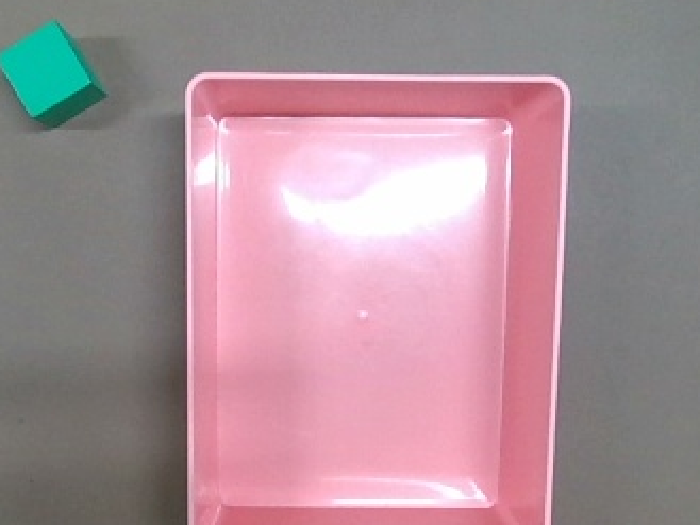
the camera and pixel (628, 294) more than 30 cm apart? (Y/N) Y
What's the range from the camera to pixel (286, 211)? 63.0 cm
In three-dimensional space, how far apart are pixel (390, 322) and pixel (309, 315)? 6.2 cm
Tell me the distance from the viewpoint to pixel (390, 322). 63.6 cm
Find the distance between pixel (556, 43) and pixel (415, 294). 21.1 cm
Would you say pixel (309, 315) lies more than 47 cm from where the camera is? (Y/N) Y
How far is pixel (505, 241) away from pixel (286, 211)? 16.7 cm
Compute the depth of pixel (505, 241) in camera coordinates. 63.8 cm
